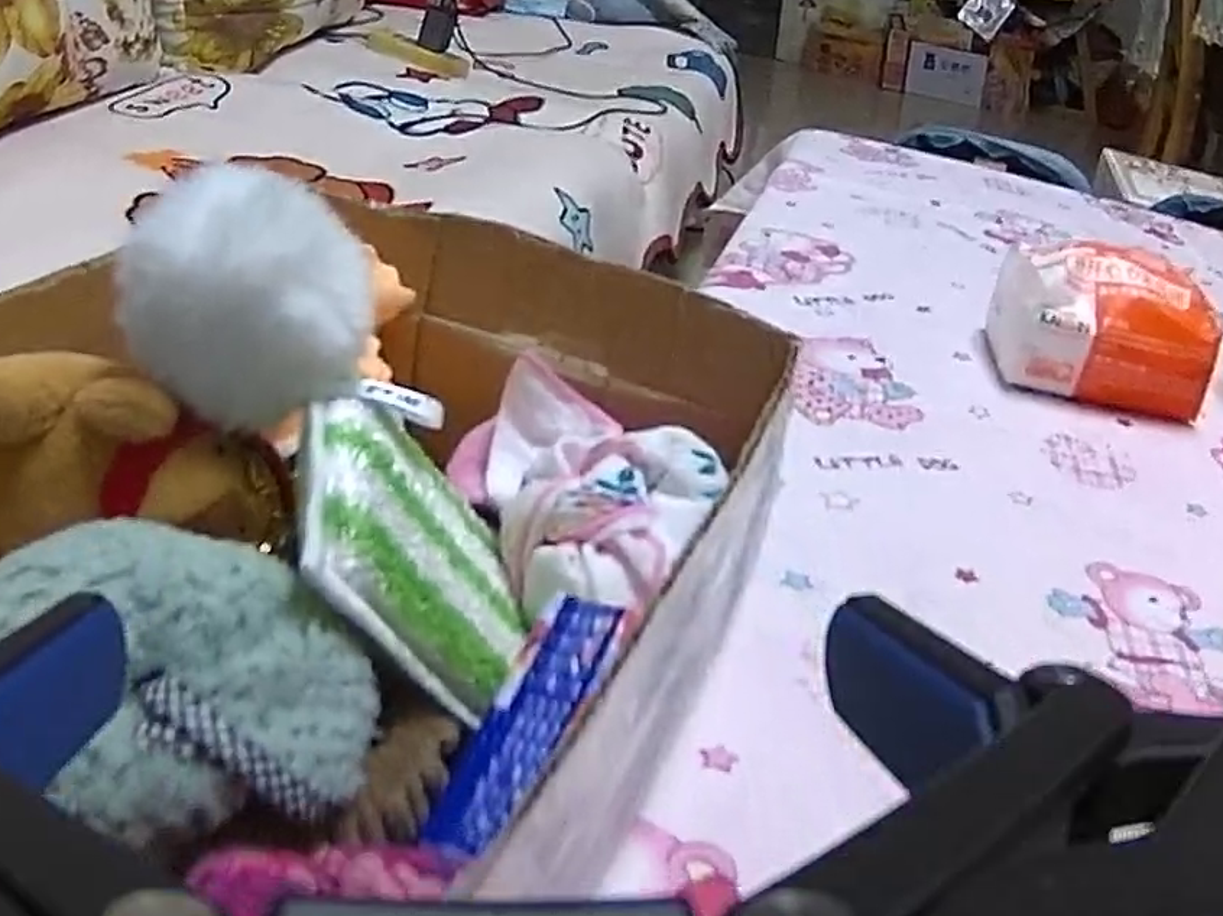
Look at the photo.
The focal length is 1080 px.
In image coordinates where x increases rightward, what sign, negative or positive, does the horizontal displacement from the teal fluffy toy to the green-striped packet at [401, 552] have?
positive

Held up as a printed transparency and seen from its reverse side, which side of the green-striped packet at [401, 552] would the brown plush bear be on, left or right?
right

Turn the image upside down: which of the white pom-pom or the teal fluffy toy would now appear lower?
the white pom-pom

